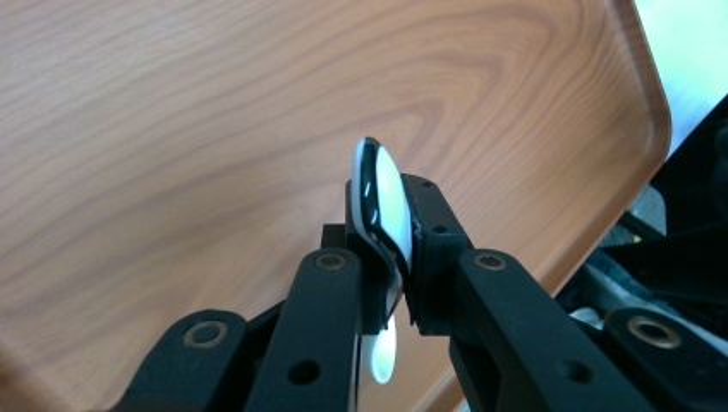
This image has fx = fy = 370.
Q1. Is the point at column 452, row 299 at less than 0.13 meters from the camera? Return JSON.
A1. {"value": true}

Q2. Need the farther of the point at column 284, row 50 and the point at column 670, row 287 from the camera. Return JSON.
A2. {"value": "point at column 670, row 287"}

Q3. What's the camera's distance to the point at column 459, row 24? Give it in metres. Return JSON.
A3. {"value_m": 0.196}

Q4. How far does the camera sit from the point at column 411, row 232? Give it in metres. Return JSON.
A4. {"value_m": 0.090}

Q5. Depth check: is the point at column 340, row 103 in front of the point at column 208, row 76 from the camera's point of view? Return JSON.
A5. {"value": false}

Q6. I'm wondering how far the point at column 452, row 299 is from the point at column 284, row 50. Give it in metres. Return JSON.
A6. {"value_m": 0.123}

